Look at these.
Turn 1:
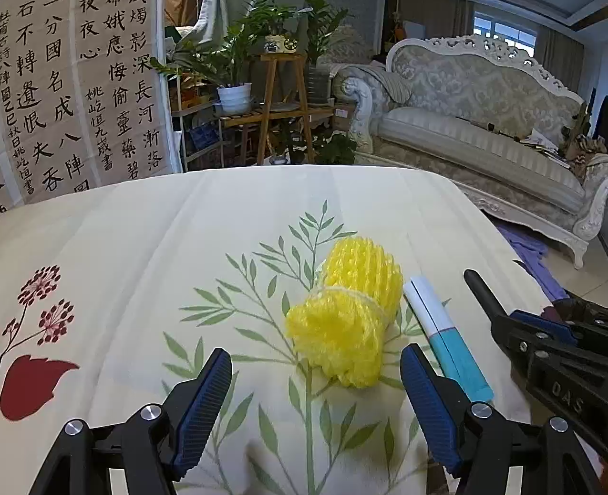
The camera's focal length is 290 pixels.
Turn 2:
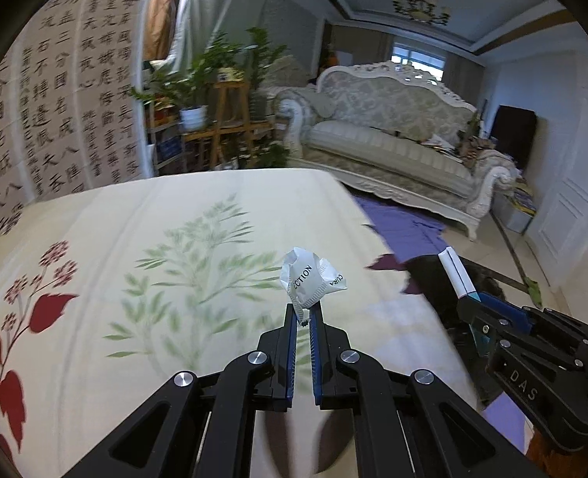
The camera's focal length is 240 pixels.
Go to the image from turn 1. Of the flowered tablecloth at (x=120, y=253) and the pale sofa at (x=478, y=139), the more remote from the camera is the pale sofa.
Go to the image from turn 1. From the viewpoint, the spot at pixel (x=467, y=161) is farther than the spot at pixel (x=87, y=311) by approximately 1.161 m.
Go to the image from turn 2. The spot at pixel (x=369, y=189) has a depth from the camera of 1.644 m.
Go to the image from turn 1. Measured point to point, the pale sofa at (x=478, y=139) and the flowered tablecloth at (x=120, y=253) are 1.618 m apart.
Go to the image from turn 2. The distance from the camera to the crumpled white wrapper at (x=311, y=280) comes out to 0.125 m.
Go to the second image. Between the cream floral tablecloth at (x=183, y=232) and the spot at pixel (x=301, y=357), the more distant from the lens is the cream floral tablecloth at (x=183, y=232).
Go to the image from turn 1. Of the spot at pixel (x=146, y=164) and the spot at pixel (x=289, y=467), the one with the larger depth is the spot at pixel (x=146, y=164).
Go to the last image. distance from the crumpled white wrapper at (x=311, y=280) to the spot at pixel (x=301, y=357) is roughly 0.073 m
